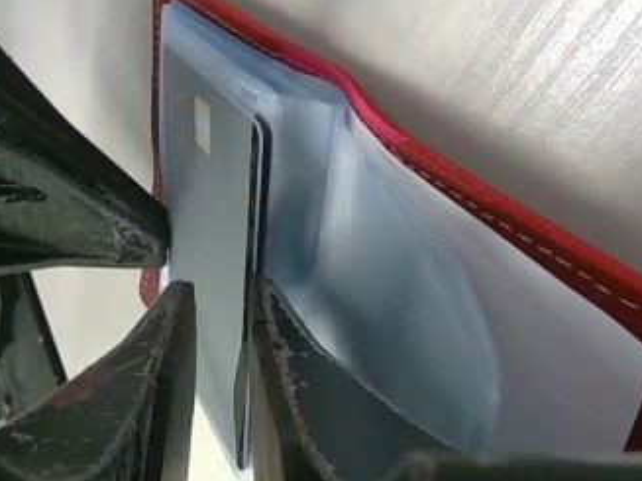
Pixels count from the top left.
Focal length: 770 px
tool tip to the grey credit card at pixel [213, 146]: 3.0 centimetres
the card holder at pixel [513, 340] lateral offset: right by 4.1 centimetres
